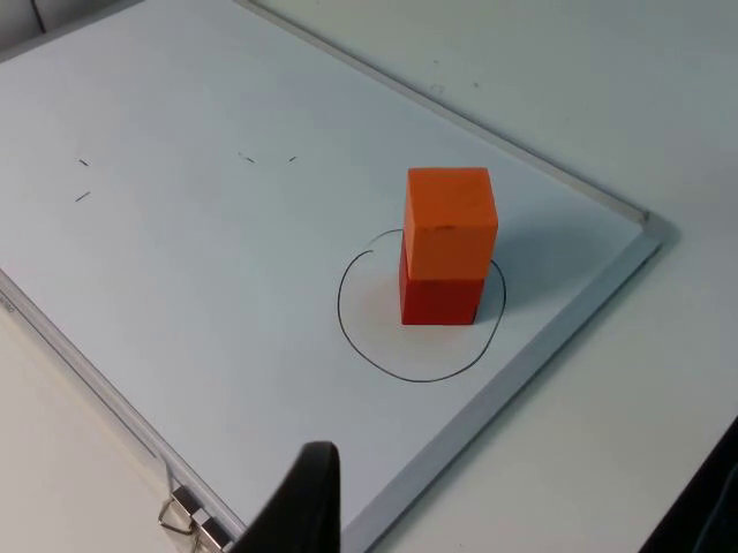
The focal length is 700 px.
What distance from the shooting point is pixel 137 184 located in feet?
1.90

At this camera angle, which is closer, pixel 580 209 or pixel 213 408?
pixel 213 408

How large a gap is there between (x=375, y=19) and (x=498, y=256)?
1.198 ft

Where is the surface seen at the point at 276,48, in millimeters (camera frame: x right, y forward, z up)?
(-97, 713, 241)

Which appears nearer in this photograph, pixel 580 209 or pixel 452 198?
pixel 452 198

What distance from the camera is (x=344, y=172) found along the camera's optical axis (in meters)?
0.59

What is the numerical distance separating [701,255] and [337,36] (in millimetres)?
424

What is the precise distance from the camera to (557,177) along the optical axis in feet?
1.94

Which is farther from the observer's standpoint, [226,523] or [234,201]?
[234,201]

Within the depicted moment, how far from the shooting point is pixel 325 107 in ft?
2.13

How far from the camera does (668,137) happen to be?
63.1 cm

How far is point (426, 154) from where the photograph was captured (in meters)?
0.61

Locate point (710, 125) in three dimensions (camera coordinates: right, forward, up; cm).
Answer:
(30.5, 64.4, 14.8)

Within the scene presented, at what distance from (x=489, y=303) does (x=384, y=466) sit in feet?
0.48

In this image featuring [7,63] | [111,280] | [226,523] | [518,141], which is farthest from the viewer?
[7,63]

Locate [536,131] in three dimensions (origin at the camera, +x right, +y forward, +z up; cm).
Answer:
(14.7, 63.8, 14.1)

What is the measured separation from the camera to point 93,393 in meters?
0.46

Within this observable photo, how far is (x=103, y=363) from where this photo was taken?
0.47m

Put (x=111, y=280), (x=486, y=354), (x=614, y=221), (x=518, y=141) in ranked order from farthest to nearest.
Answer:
(x=518, y=141) → (x=614, y=221) → (x=111, y=280) → (x=486, y=354)

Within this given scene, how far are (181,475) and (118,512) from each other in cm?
3.9

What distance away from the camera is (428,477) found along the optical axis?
0.42 m

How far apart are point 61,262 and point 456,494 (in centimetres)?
33.1

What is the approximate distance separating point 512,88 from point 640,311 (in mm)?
280
